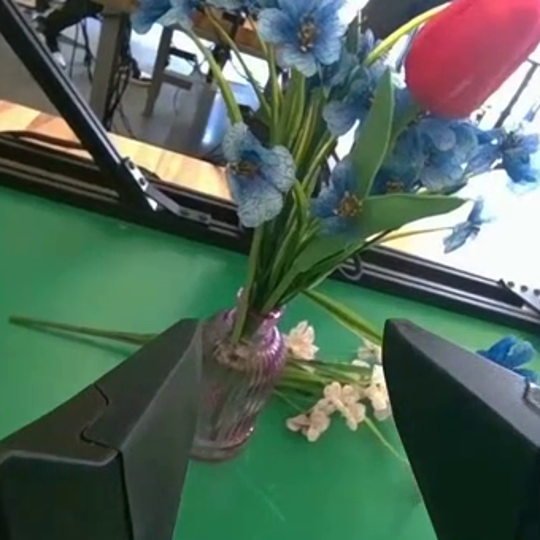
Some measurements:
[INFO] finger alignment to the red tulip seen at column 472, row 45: Right by 5 cm, then up by 6 cm.
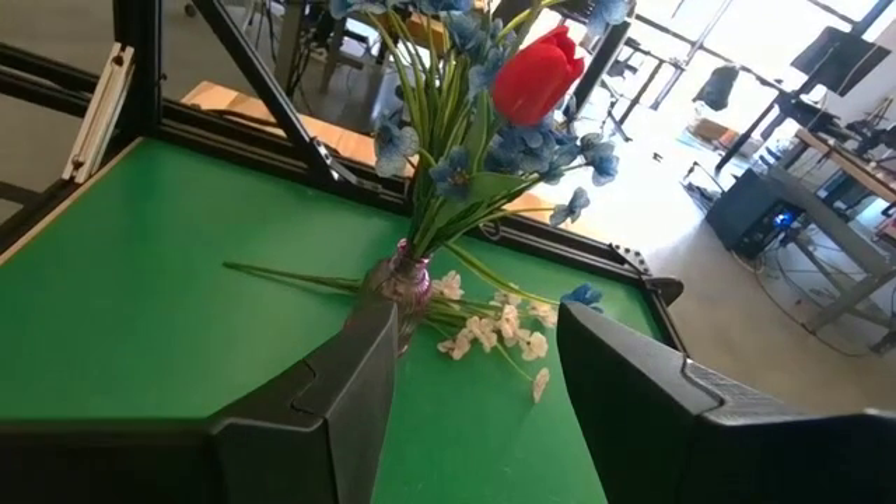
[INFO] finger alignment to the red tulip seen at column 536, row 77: Right by 3 cm, then up by 6 cm.
